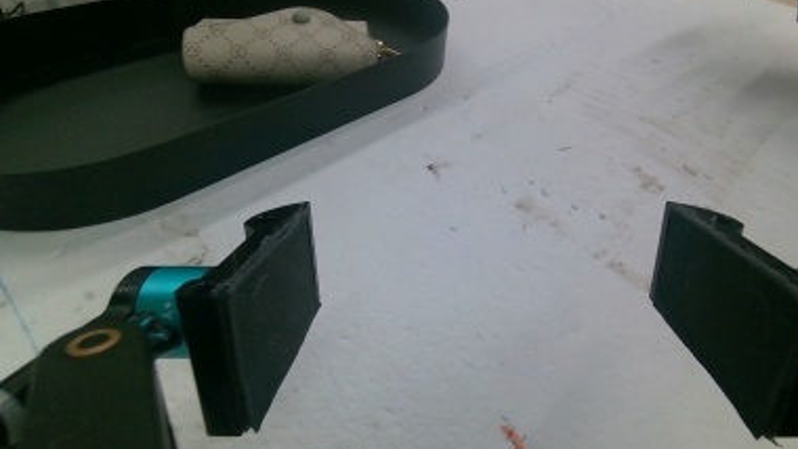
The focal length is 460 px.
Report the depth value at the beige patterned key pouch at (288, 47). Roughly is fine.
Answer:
Roughly 0.26 meters from the viewpoint.
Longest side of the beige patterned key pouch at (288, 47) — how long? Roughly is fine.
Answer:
I'd guess 0.10 meters.
